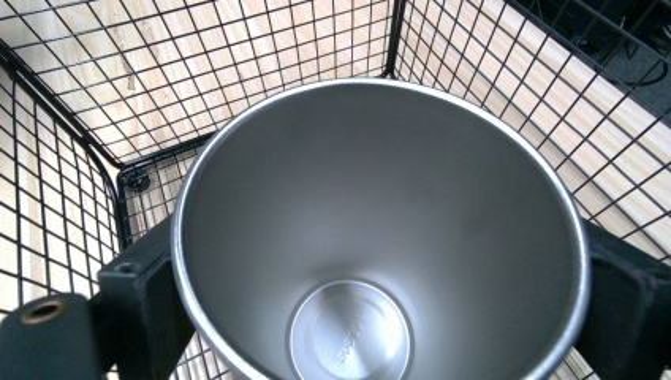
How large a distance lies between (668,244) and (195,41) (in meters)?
0.367

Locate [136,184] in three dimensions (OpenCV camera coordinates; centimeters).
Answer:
(-12.4, -0.3, 21.5)

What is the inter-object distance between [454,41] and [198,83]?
214mm

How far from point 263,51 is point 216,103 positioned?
67 millimetres

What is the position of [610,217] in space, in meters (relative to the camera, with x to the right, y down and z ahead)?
(0.167, 0.017, 0.207)

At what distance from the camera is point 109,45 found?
29.5 centimetres

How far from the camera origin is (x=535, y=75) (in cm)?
26.8

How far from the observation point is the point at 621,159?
0.745 ft

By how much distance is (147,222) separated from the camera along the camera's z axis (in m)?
0.203

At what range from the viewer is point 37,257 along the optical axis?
196 millimetres

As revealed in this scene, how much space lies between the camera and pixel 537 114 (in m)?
0.247

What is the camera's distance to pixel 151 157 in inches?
8.78

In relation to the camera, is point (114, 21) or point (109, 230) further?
point (114, 21)

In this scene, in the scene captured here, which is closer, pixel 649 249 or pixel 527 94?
pixel 649 249

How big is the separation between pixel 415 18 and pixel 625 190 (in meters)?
0.211

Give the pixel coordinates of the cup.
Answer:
(380, 238)

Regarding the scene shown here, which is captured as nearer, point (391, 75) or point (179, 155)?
point (179, 155)

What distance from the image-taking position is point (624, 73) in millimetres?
1127
